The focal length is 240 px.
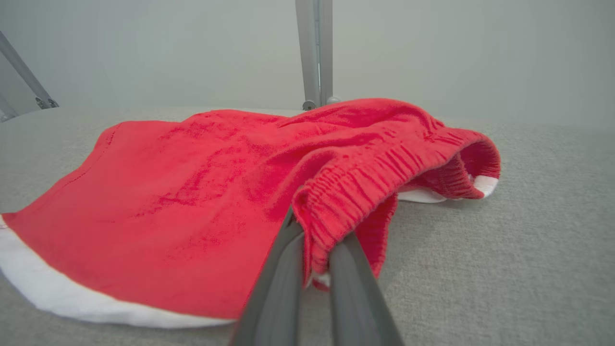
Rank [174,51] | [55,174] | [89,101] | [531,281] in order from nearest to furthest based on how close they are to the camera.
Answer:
1. [531,281]
2. [55,174]
3. [174,51]
4. [89,101]

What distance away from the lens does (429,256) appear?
0.464 feet

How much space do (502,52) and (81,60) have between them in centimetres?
109.2

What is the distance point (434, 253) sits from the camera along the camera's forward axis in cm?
14.3

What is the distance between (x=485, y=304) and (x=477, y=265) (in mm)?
23

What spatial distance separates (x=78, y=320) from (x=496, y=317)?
22.7 cm

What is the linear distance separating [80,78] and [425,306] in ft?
3.503

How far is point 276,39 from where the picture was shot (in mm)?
525

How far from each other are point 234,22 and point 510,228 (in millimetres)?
599

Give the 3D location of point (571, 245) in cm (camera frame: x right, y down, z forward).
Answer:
(16.5, 4.6, 14.1)

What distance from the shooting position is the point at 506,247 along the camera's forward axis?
0.142 metres

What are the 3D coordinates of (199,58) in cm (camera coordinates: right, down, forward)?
(-27.5, -29.0, 59.3)

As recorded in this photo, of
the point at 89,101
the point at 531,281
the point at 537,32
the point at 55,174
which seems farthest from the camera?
the point at 89,101

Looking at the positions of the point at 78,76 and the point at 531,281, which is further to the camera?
the point at 78,76

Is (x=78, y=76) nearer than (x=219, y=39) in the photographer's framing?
No

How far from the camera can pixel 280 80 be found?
1.923ft

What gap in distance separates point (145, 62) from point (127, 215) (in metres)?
0.654

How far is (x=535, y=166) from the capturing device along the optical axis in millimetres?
196

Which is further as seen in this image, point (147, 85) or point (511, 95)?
point (147, 85)

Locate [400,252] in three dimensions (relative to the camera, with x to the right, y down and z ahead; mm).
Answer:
(57, 49, 144)

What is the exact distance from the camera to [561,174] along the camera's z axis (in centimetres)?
18.8

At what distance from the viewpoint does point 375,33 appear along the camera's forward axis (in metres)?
0.480

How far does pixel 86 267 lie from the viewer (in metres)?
0.145
